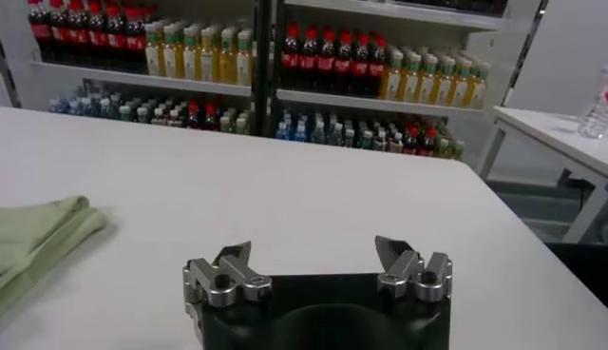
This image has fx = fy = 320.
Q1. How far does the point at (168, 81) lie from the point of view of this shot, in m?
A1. 1.261

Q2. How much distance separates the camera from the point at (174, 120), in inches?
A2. 53.2

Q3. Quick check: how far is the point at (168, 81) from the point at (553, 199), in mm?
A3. 2627

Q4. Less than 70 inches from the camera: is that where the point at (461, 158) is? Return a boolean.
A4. true

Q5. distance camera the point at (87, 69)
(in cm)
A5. 124.1

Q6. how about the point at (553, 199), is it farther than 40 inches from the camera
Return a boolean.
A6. true

